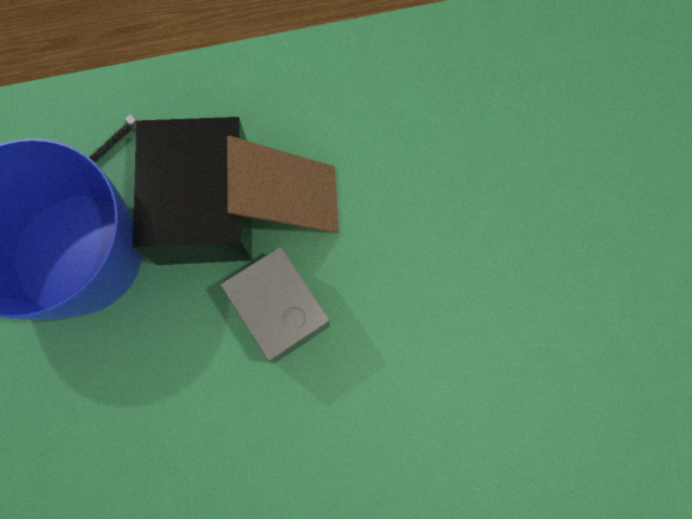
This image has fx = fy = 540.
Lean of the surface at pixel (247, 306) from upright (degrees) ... 90
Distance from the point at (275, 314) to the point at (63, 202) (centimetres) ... 26.1
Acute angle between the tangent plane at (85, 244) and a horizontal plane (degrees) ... 0
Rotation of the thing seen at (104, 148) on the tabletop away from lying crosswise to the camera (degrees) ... 48
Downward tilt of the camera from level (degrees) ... 77
